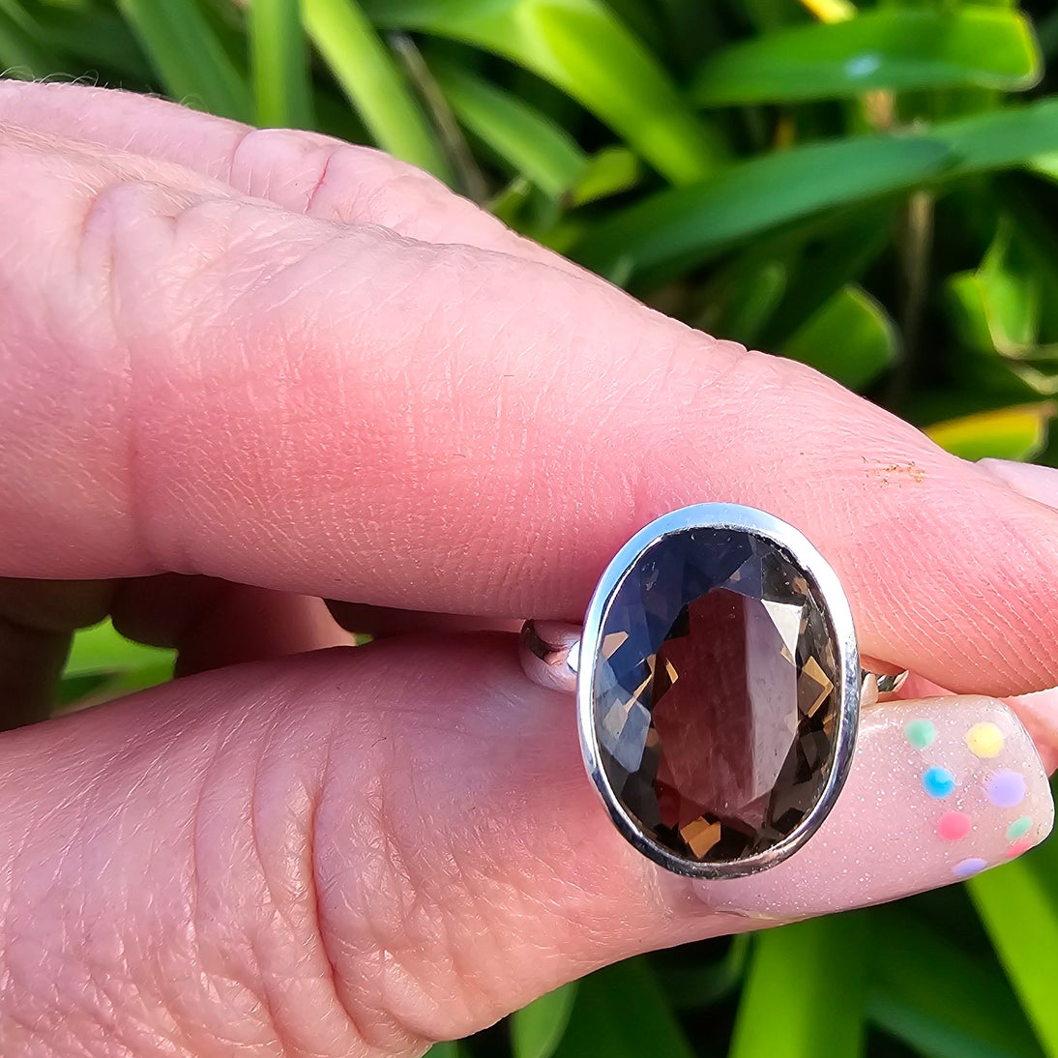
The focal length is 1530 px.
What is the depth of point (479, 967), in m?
0.084
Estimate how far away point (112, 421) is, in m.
0.079
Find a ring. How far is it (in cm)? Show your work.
Location: (714, 690)
Endpoints: (699, 503), (729, 876)
Size in the image = √((729 − 699)² + (876 − 503)²) = 374 px
Real size ≈ 1.8 cm
Depth = focal length × real size / size in the image = 1530 × 1.8 / 374 = 7.4 cm
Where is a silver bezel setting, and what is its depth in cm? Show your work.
Location: (842, 663)
Endpoints: (716, 876), (731, 503)
Size in the image = √((731 − 716)² + (876 − 503)²) = 373 px
Real size ≈ 1.8 cm
Depth = focal length × real size / size in the image = 1530 × 1.8 / 373 = 7.4 cm
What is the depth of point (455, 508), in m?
0.083
